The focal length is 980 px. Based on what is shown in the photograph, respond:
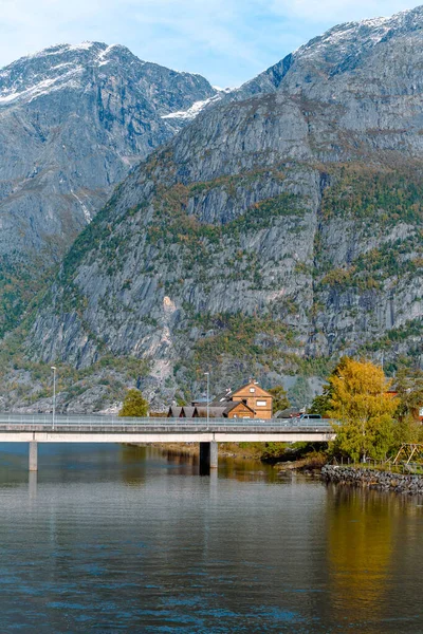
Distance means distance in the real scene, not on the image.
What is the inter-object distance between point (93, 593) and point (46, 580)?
4.93 metres

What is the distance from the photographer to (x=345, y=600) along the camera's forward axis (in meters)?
62.8

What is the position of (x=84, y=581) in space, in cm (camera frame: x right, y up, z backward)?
(-870, -1808, -6675)

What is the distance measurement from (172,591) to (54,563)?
1220 centimetres

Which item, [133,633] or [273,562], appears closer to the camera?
[133,633]

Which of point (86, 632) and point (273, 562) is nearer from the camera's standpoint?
point (86, 632)

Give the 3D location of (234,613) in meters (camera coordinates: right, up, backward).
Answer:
(1.38, -18.05, -59.50)

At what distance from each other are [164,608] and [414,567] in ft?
72.5

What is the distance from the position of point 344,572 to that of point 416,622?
13100 mm

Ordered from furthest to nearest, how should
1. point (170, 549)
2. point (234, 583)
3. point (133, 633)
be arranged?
point (170, 549)
point (234, 583)
point (133, 633)

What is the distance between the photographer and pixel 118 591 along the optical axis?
64.2 m

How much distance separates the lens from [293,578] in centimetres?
6888

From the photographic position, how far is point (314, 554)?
78.0m

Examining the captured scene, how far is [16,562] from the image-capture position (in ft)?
238

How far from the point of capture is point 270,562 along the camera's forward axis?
7425cm

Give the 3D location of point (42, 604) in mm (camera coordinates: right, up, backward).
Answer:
(-10440, -17837, -60531)

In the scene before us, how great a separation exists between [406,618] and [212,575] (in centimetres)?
1559

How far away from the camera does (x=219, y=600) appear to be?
204 ft

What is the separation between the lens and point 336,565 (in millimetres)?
73500

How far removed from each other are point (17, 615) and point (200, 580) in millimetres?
14277

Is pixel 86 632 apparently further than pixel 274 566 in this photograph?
No

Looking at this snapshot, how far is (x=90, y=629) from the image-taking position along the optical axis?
5581cm

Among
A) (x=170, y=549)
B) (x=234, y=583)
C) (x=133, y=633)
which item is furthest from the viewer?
(x=170, y=549)
